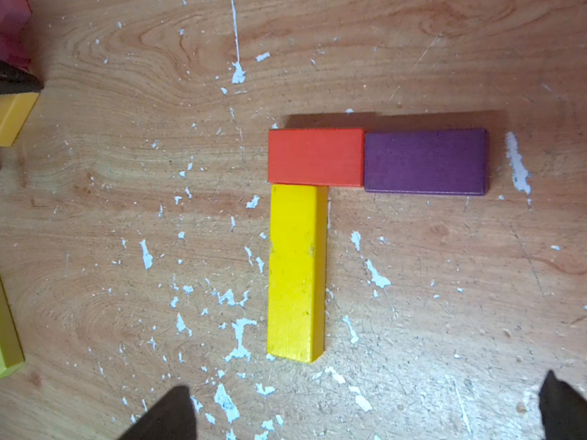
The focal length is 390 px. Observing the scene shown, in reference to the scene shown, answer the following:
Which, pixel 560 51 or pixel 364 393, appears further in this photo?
pixel 364 393

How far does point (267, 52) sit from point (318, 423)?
0.681ft

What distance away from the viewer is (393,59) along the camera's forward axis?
0.640 ft

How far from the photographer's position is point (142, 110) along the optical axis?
0.305 meters

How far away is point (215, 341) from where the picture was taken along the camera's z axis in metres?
0.277

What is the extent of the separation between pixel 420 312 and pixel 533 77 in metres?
0.120

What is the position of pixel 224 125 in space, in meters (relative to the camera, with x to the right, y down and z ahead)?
(-0.042, -0.058, 0.263)

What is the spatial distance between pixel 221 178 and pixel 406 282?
13.6 centimetres

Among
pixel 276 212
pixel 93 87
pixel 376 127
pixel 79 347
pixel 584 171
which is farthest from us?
pixel 79 347

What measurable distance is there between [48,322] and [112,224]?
11.3cm

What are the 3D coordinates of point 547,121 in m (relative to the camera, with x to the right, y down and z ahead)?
(0.115, -0.041, 0.155)

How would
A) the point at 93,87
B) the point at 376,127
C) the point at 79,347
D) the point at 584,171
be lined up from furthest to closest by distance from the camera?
the point at 79,347 → the point at 93,87 → the point at 376,127 → the point at 584,171

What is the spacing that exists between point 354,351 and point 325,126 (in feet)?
0.390

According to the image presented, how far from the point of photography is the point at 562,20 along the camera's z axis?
0.148 m

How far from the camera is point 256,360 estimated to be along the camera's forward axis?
260 millimetres

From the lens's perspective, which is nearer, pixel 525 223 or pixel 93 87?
pixel 525 223

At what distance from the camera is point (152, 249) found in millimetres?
307

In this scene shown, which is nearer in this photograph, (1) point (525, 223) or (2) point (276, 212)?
(1) point (525, 223)

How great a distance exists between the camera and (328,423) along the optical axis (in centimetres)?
23.3

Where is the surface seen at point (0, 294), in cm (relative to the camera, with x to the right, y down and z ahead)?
(-25.4, 5.9, 41.3)

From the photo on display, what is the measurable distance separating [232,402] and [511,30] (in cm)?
26.0

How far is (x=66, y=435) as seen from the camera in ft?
1.231

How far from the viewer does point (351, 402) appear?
223mm
